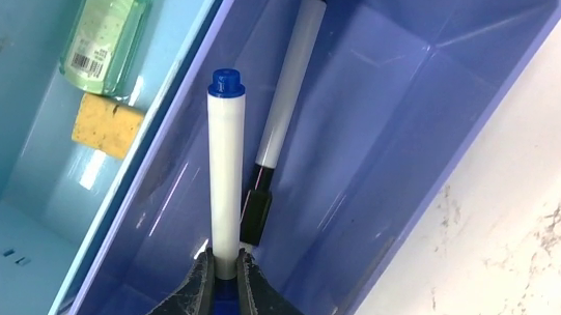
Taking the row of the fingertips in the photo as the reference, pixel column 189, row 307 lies below it.
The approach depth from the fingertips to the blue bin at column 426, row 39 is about 7.2 centimetres.
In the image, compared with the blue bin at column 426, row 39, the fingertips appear lower.
